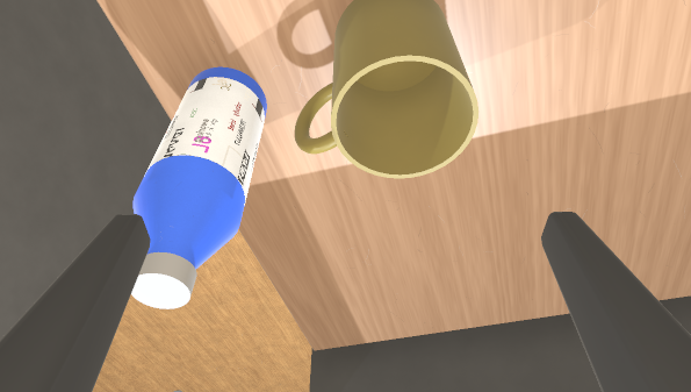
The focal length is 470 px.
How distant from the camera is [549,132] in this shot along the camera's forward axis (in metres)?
0.387

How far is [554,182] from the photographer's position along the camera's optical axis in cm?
42.5

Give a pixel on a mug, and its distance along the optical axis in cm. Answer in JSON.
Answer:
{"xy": [398, 97], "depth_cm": 34.9}

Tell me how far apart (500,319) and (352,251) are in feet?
0.712

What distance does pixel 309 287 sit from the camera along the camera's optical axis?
1.747 feet

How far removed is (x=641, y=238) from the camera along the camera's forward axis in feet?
1.560

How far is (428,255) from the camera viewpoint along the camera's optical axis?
1.620 ft

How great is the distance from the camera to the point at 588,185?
426mm

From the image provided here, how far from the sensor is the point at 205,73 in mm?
343

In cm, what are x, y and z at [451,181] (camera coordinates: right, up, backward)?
(9.5, 1.3, -42.4)

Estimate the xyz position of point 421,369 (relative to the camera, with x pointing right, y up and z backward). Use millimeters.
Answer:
(95, -212, -591)

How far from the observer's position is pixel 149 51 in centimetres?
33.9

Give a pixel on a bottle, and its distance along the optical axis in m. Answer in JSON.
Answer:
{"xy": [197, 182], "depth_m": 0.259}
